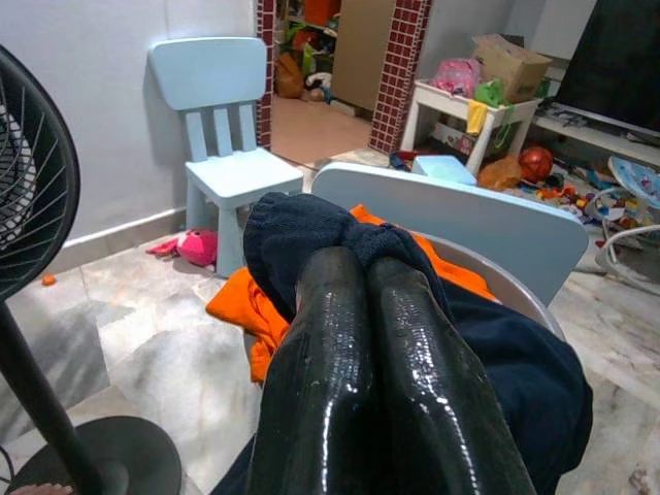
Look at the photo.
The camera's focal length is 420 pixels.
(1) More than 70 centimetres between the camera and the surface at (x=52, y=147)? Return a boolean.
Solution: false
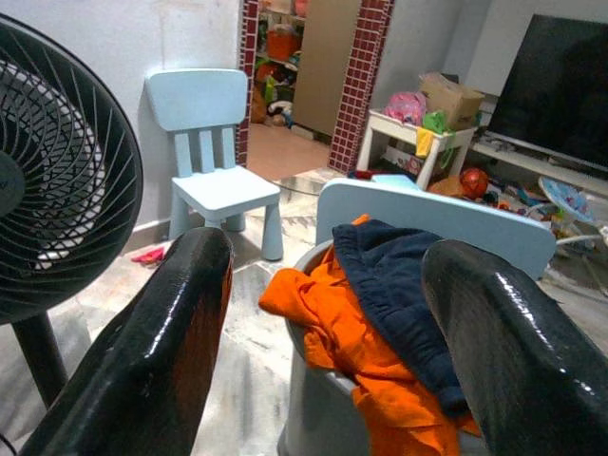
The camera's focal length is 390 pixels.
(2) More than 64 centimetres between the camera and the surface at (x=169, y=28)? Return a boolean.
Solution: true
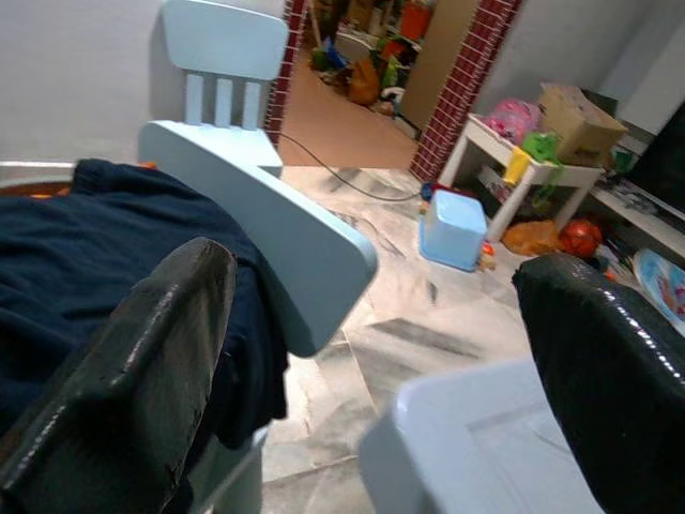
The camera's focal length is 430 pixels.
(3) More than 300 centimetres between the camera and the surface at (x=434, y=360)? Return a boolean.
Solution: false
